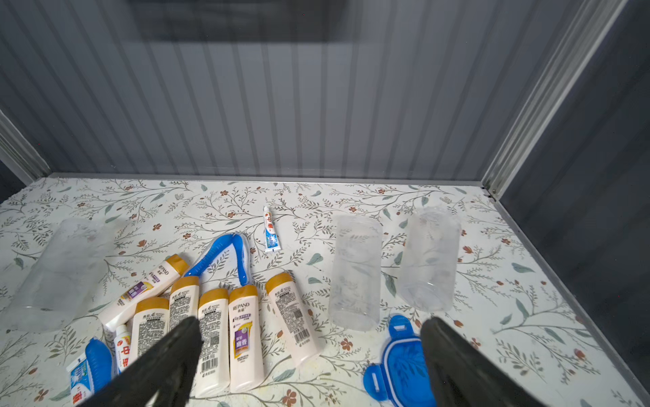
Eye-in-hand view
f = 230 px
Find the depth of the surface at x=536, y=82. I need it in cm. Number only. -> 43.8
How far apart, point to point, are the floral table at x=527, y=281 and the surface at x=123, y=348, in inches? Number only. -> 24.7
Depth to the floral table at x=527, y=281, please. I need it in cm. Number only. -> 39.0
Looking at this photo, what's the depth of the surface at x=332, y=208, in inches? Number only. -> 20.2
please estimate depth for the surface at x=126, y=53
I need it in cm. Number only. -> 44.6
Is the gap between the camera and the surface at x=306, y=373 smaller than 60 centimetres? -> Yes.
